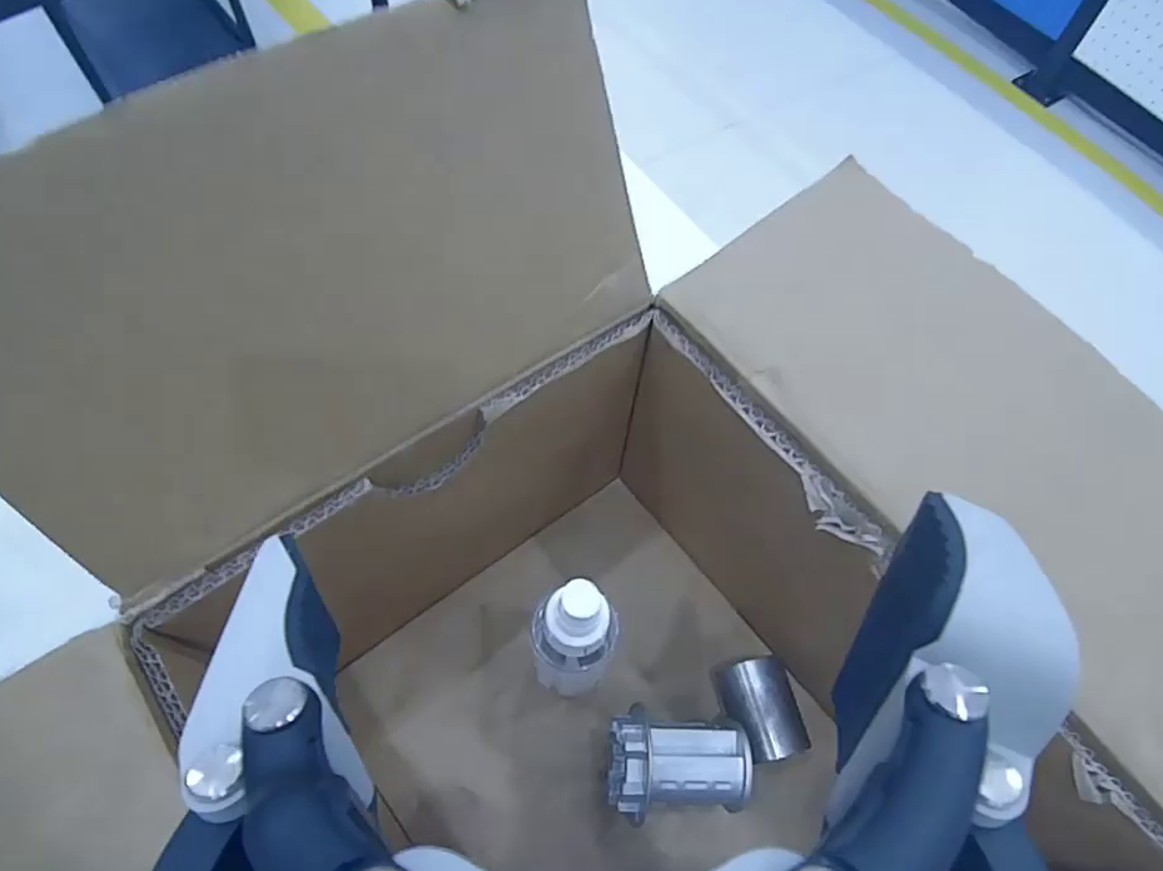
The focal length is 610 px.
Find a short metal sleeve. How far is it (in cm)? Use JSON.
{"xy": [764, 703], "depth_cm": 31.4}
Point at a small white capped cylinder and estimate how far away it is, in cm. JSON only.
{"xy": [572, 642], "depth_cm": 24.4}
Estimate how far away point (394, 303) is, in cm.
20.2
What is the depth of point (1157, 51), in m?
1.471
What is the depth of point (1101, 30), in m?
1.544
